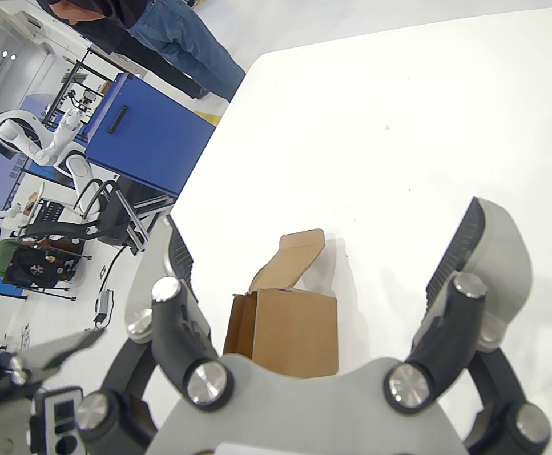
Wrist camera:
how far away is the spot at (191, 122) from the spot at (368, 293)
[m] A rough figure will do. roughly 1.37 m
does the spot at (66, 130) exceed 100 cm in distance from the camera yep
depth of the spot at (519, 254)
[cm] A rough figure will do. roughly 7 cm
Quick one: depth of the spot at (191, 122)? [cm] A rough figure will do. roughly 141 cm
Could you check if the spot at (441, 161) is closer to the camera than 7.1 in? nope
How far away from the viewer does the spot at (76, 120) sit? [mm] roughly 1968 mm
